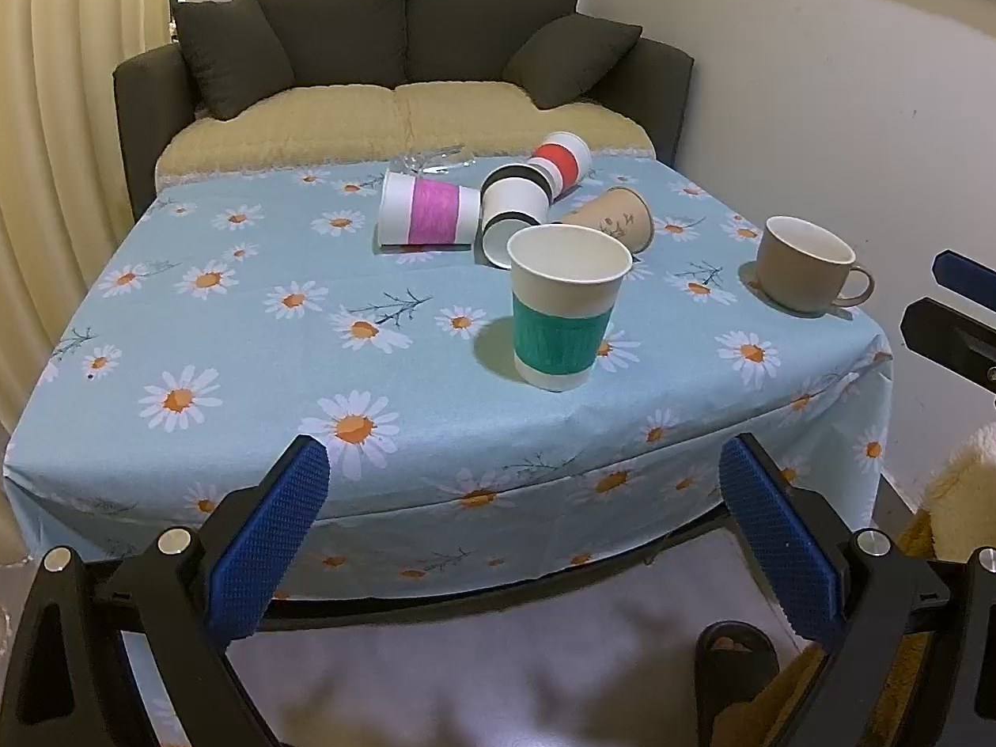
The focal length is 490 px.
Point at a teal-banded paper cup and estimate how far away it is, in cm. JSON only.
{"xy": [566, 269], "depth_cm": 28.5}
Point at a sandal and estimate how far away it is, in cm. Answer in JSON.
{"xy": [729, 676], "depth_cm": 43.5}
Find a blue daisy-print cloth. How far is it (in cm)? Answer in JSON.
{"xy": [249, 315], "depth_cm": 34.9}
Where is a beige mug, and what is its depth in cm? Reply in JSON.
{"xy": [803, 262], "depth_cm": 39.7}
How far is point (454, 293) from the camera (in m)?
0.405
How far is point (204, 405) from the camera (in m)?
0.266
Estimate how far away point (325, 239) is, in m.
0.461
